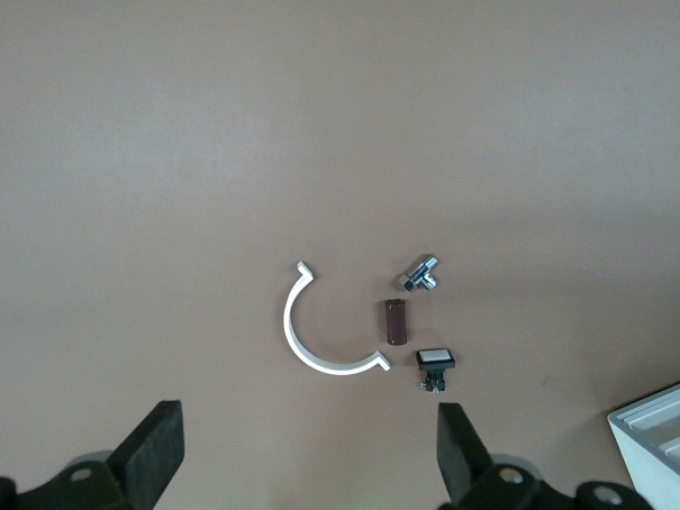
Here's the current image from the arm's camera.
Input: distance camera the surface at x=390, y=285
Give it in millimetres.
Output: Close to 625 mm.
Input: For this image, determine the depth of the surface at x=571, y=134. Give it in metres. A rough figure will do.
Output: Roughly 0.59 m.
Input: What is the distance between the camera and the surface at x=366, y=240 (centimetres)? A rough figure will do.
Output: The camera is 61 cm from the surface at x=366, y=240.
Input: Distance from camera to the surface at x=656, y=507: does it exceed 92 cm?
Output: Nope
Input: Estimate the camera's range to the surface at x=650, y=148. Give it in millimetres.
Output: I'd say 599 mm.
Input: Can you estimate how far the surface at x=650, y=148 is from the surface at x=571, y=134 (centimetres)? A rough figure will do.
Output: About 11 cm.
